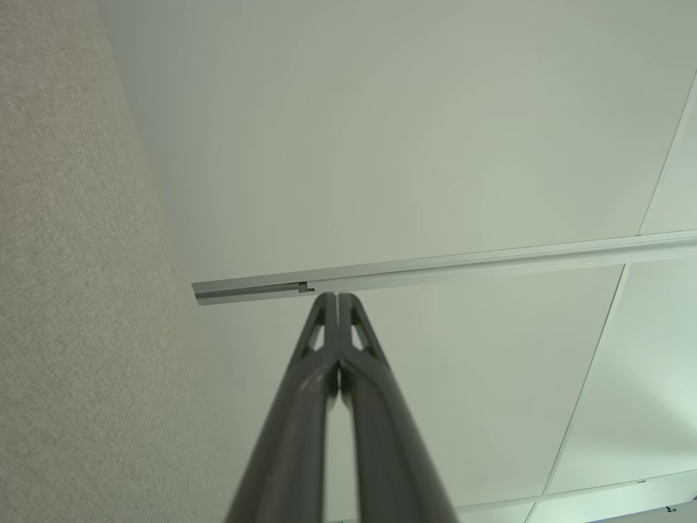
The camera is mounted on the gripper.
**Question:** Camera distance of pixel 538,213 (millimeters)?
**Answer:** Approximately 763 millimeters.

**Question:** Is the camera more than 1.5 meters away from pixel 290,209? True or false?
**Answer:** False.

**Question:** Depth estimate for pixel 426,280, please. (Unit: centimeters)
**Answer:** Approximately 81.7 centimeters.

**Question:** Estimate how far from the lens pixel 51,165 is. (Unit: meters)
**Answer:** Approximately 0.214 meters.

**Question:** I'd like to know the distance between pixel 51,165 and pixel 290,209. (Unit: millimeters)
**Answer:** Approximately 489 millimeters.

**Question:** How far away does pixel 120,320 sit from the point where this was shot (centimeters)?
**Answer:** Approximately 26.0 centimeters.

